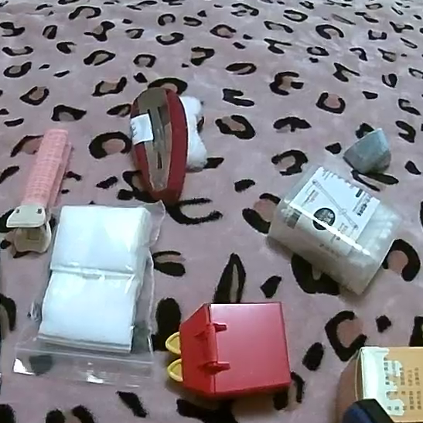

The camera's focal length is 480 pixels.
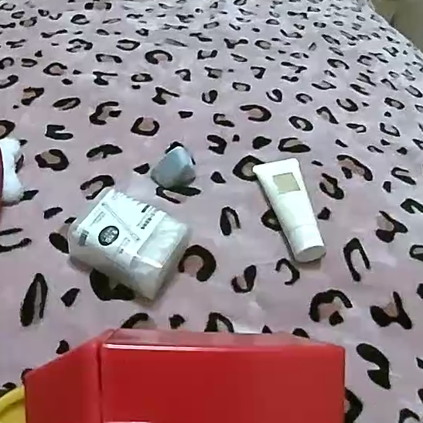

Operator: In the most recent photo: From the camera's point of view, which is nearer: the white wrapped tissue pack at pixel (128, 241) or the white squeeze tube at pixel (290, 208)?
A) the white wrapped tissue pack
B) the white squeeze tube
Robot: A) the white wrapped tissue pack
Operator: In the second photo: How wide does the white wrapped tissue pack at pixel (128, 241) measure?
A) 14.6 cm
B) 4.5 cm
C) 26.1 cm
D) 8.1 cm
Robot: D) 8.1 cm
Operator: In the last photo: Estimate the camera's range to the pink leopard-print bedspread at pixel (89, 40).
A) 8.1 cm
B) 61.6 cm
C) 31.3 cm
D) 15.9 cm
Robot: B) 61.6 cm
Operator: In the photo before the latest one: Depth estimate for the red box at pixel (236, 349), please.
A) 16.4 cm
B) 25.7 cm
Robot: B) 25.7 cm
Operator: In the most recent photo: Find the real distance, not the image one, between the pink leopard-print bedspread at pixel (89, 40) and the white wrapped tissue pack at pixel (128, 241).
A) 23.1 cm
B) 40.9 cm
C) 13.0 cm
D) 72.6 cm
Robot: B) 40.9 cm
